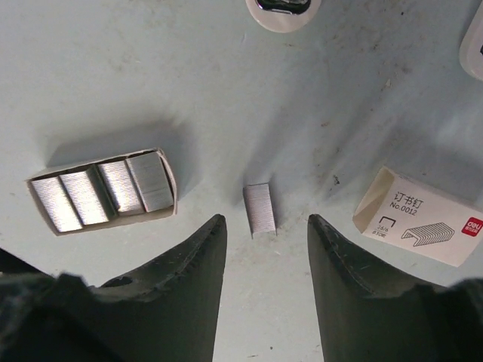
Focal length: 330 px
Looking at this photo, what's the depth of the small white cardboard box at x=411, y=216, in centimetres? 14.2
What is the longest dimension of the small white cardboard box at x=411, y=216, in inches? 2.2
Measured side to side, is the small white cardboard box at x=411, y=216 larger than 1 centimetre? Yes.
